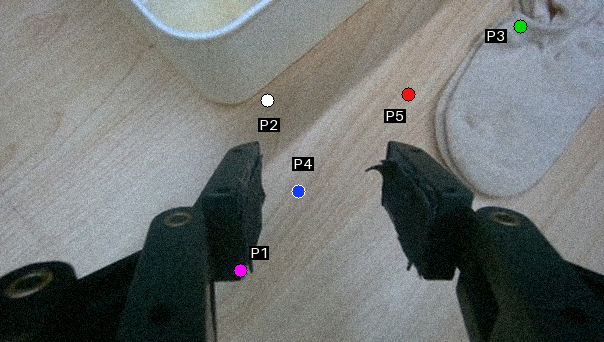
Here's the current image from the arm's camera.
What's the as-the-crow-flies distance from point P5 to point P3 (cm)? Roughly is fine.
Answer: ~11 cm.
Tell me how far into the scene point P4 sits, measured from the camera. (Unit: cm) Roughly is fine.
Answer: ~19 cm.
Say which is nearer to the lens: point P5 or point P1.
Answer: Point P1.
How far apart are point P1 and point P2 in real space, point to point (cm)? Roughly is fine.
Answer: ~14 cm.
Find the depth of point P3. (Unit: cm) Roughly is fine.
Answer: ~23 cm.
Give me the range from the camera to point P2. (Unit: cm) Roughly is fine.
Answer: ~21 cm.
